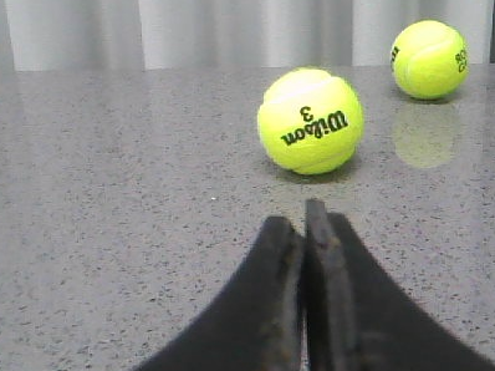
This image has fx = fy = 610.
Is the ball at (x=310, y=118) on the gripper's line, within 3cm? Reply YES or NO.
NO
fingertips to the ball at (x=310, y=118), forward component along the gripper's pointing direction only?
~24cm
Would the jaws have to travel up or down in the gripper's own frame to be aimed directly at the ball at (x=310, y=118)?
down
